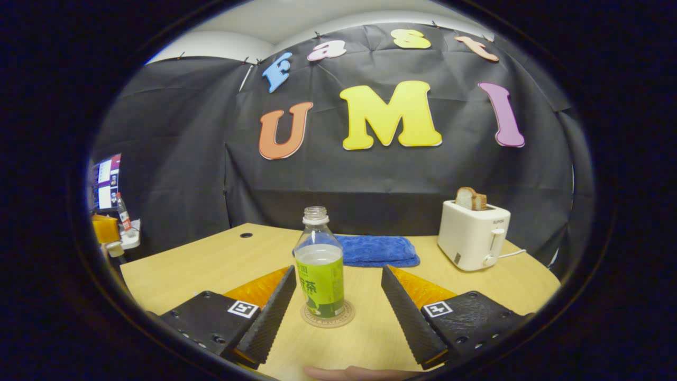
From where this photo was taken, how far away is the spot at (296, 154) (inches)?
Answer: 29 inches.
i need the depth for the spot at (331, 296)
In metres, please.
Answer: 0.19 metres.
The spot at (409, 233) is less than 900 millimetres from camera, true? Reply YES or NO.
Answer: YES.
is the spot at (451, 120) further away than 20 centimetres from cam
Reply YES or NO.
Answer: YES.
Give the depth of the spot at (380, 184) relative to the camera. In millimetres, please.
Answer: 580 millimetres.
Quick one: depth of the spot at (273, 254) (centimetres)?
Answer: 48 centimetres.
